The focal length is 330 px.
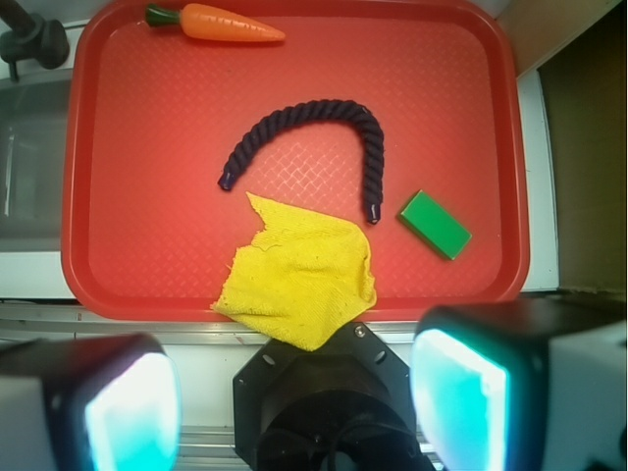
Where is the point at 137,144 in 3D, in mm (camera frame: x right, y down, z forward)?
(-148, -88, 292)

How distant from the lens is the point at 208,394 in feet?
0.92

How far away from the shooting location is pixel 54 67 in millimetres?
298

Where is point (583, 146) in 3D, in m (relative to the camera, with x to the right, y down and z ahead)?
(0.254, -0.083, 0.265)

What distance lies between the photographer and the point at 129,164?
0.29 m

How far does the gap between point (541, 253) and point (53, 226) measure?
0.46 meters

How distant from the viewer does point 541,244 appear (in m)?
0.30

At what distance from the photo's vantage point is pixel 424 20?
301 millimetres

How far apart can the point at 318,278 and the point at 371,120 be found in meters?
0.14

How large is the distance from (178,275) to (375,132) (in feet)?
0.70

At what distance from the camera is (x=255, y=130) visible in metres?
0.28

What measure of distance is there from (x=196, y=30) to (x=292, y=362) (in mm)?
302

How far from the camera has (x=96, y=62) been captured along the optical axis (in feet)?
0.96

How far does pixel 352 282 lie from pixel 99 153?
259mm

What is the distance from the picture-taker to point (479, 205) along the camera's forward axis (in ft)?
0.96

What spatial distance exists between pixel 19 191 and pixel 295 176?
0.27 metres

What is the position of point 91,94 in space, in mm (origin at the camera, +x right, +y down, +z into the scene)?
(-195, -137, 290)

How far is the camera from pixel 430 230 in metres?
0.28
